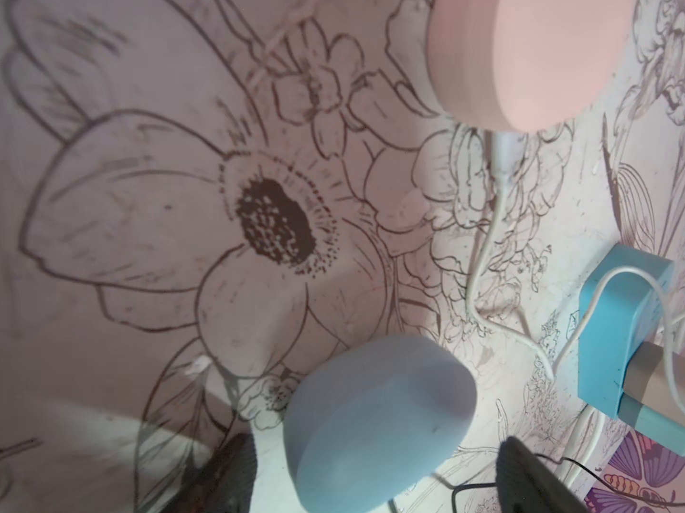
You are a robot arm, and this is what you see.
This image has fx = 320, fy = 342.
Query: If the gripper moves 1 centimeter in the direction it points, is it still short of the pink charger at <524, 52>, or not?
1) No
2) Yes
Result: 2)
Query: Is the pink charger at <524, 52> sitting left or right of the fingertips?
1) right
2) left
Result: 1)
